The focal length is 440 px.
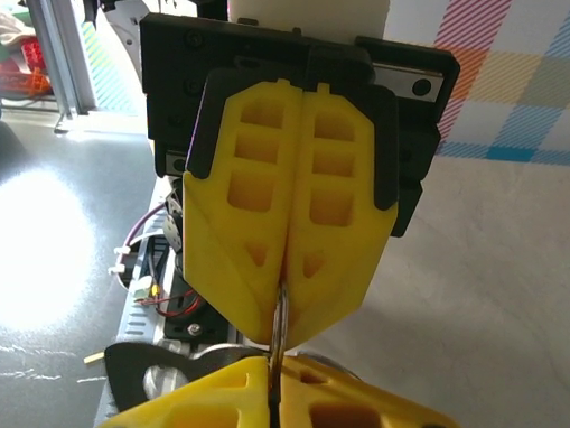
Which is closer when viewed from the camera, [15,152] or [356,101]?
[356,101]

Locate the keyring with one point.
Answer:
[279,322]

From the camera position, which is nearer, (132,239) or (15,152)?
(132,239)

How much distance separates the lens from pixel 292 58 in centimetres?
13.0

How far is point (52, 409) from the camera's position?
409 millimetres

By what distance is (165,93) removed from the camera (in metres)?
0.140

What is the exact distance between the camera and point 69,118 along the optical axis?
708 millimetres

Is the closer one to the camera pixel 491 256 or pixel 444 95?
pixel 444 95

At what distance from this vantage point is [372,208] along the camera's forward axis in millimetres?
101

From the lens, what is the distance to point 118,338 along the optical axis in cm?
46.6

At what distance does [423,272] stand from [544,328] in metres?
0.153

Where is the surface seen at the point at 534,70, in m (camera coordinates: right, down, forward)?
(0.390, -0.225, 0.700)

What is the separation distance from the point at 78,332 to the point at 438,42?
623 mm

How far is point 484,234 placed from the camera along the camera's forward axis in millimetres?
637

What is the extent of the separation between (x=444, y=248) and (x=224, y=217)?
22.28 inches

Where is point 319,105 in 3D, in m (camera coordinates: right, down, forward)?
(0.009, -0.028, 0.116)

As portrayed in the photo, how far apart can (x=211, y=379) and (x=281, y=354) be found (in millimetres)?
15

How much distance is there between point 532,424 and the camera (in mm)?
460
